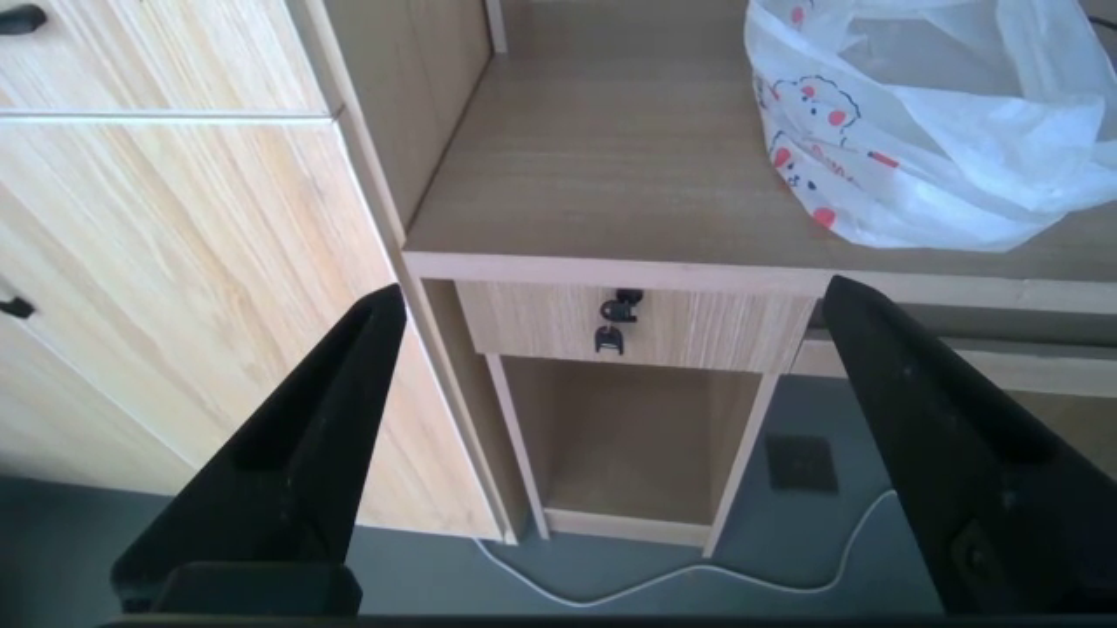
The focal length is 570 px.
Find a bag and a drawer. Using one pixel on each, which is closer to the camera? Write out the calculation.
Bag: at (936, 102), depth ~ 34.3 cm
Drawer: at (700, 330), depth ~ 48.7 cm
Comparison: 34.3 < 48.7
Closer to the camera: bag
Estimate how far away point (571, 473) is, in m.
0.921
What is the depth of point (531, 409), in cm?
73.4
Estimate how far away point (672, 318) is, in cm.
47.8
